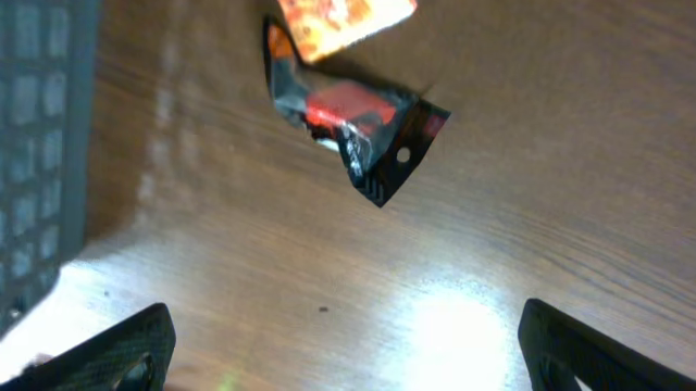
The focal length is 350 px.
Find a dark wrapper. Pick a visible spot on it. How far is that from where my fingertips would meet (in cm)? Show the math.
Where the fingertips would meet: pixel (345, 320), depth: about 9.5 cm
Dark wrapper: pixel (375, 124), depth: about 23.5 cm
Ahead = object depth - fingertip depth = 23.5 - 9.5 = 14.0 cm
Right of the fingertips: about 1.9 cm
Down from the fingertips: about -8.1 cm
Total distance = sqrt(ahead^2 + right^2 + down^2) = sqrt(14.0^2 + 1.9^2 + (-8.1)^2) = 16.3 cm
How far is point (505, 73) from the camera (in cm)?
24.1
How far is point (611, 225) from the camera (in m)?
0.28
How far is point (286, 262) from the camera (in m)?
0.30
